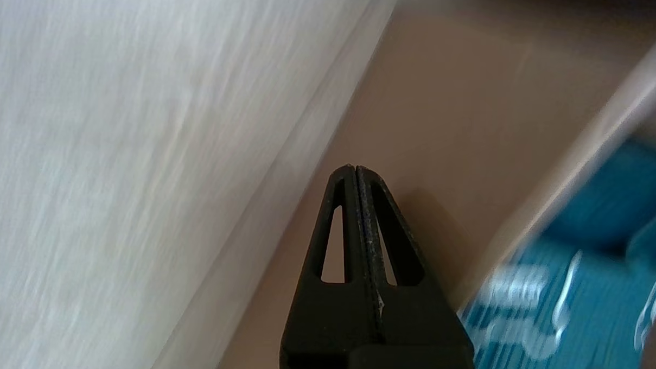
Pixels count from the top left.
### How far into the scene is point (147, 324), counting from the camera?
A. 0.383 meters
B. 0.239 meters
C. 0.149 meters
B.

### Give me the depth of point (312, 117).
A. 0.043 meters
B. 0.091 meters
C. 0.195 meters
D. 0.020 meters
C.

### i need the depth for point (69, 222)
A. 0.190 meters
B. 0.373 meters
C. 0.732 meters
A.

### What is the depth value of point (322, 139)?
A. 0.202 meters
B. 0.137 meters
A.

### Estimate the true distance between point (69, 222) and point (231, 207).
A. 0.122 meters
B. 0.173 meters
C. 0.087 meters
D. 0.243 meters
C.

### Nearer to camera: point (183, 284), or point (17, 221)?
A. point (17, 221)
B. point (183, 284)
A.

